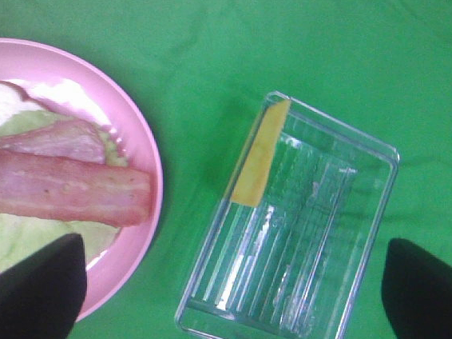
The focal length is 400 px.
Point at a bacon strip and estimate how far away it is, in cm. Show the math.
Position in the image: (25, 184)
Edges: (61, 219), (69, 159)
Span in the image = √((69 − 61)² + (219 − 159)²) = 61 px
Real span ≈ 4.3 cm
Distance = focal length × real span / span in the image = 400 × 4.3 / 61 = 28.2 cm
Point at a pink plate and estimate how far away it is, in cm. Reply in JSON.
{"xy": [55, 77], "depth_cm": 30.1}
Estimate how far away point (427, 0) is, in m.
0.424
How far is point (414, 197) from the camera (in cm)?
40.4
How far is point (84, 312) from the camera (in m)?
0.283
